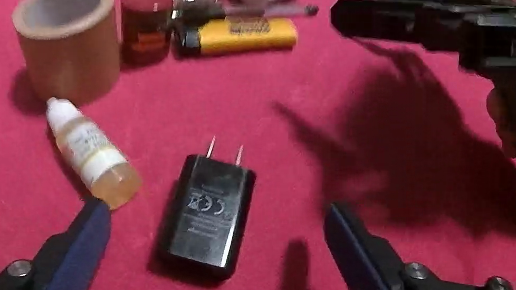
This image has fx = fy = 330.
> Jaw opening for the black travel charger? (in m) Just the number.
0.03
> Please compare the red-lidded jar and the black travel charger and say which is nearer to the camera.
black travel charger
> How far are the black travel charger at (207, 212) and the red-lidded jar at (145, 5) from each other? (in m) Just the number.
0.11
